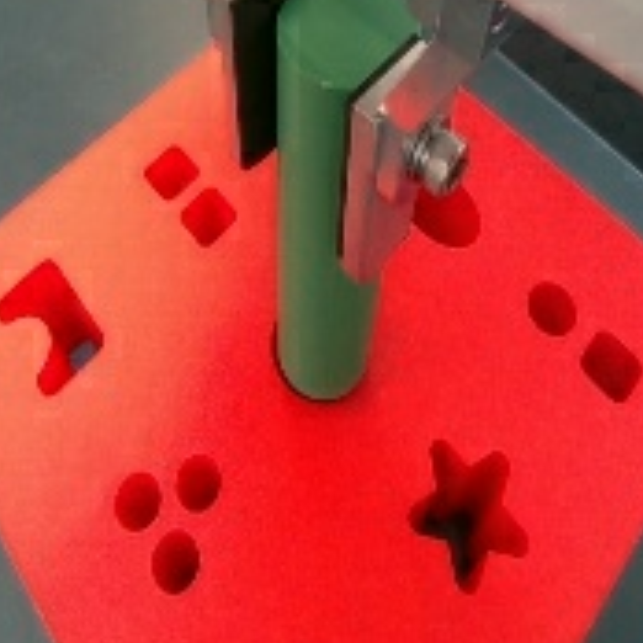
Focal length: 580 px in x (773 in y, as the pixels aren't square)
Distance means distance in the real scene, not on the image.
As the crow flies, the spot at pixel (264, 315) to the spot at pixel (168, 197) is 73 mm.
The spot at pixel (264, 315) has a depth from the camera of 216 mm.
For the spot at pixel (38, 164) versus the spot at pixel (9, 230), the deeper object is the spot at pixel (38, 164).
